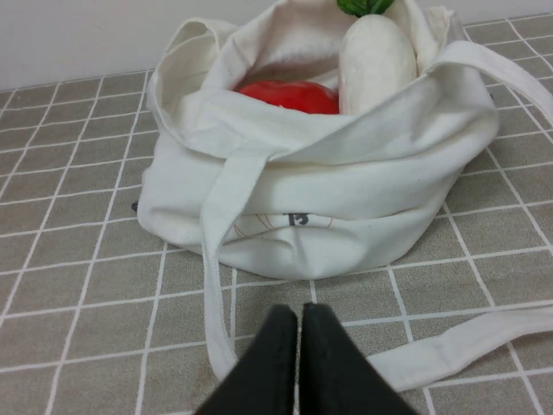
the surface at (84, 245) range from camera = 36.8 centimetres.
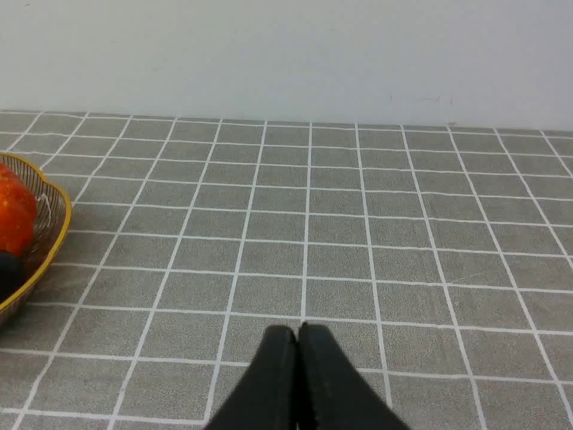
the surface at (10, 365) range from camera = 28.6 centimetres.
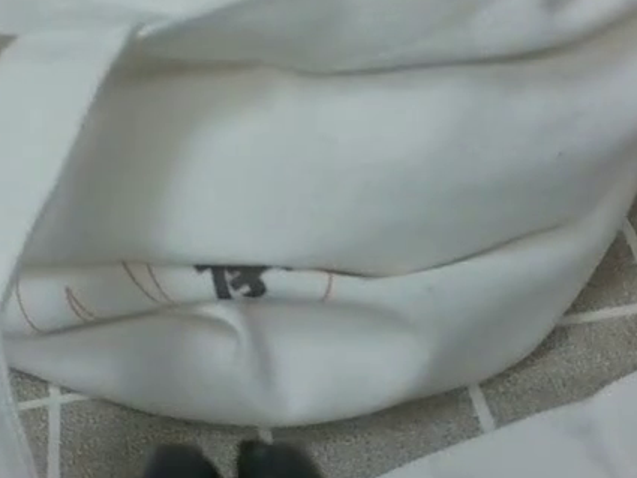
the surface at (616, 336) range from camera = 31.5 centimetres.
